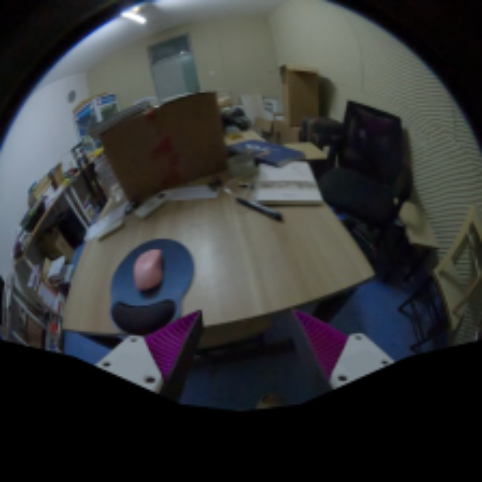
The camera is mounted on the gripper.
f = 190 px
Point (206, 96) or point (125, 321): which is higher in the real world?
Point (206, 96).
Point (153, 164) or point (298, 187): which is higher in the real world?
Point (153, 164).
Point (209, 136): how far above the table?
14.7 centimetres.
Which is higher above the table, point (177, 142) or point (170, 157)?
Point (177, 142).
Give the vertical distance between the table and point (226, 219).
0.0 centimetres.
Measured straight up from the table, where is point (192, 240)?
0.0 centimetres.
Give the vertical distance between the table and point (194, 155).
9.5 centimetres.
